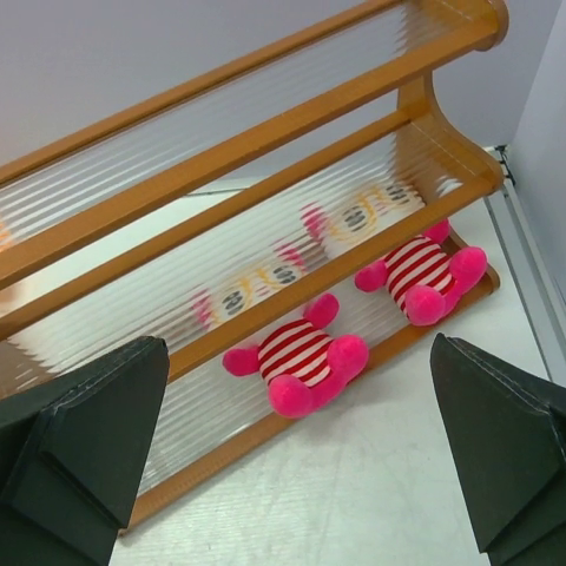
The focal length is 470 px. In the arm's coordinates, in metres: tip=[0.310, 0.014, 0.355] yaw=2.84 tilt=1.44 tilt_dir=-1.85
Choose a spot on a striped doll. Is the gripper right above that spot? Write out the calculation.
Striped doll: pixel (305, 366)
Where the gripper would land: (343, 497)
Offset right in the picture ≈ -0.026 m
Offset up in the picture ≈ 0.105 m
Picture right, in the arm's axes = (cos(yaw), sin(yaw)) = (cos(2.84), sin(2.84)) = (-0.955, 0.297)
Picture up, in the arm's axes = (-sin(yaw), cos(yaw)) = (-0.297, -0.955)
Move = offset right × picture right + offset up × picture up = -0.026 × (-0.955, 0.297) + 0.105 × (-0.297, -0.955) = (-0.006, -0.108) m
Goal = tip + move = (0.310, 0.014) + (-0.006, -0.108) = (0.304, -0.094) m
Distance to move = √((-0.006)² + (-0.108)²) = 0.108 m
Lined up (within 0.02 m)? 0.108 ≥ 0.02, so no
